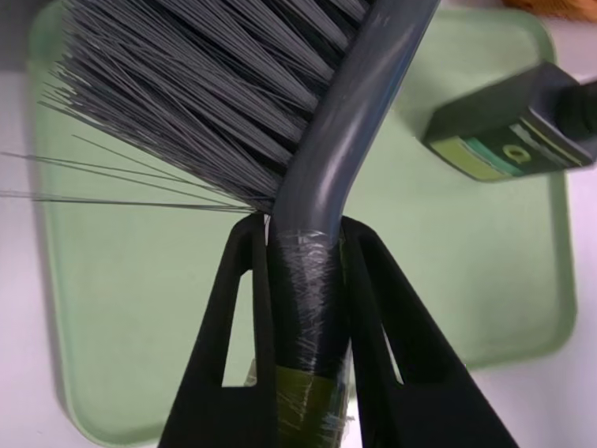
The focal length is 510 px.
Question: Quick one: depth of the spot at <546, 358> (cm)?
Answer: I'd say 41.7 centimeters.

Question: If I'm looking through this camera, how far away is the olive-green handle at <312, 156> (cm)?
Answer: Maybe 10.5 centimeters.

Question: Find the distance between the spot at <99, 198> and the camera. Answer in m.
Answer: Around 0.299 meters.

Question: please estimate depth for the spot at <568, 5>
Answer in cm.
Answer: Around 33.5 centimeters.

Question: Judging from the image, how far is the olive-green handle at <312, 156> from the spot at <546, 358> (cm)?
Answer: approx 38.7 centimeters

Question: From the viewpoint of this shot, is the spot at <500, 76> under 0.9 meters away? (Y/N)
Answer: Y

